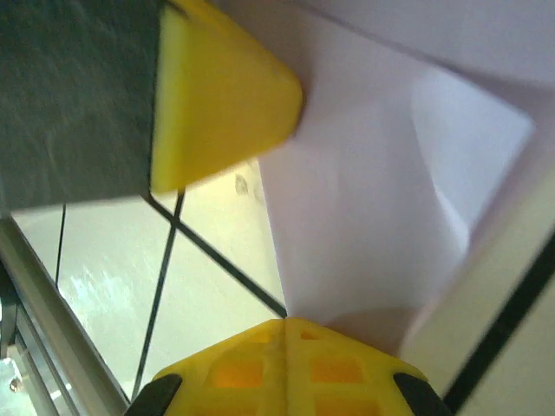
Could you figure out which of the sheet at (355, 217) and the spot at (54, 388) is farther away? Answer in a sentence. The spot at (54, 388), it's more distant.
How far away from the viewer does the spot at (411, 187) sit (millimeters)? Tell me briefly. Maybe 72mm.
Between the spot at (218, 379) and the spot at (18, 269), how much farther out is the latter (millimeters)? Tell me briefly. 203mm more distance.
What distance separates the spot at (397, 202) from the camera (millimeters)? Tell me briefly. Looks like 75mm.
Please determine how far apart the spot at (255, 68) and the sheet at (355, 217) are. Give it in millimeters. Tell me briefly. Roughly 40mm.
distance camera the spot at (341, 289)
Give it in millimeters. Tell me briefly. Somewhere near 85mm.
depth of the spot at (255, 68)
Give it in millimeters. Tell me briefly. Around 68mm.
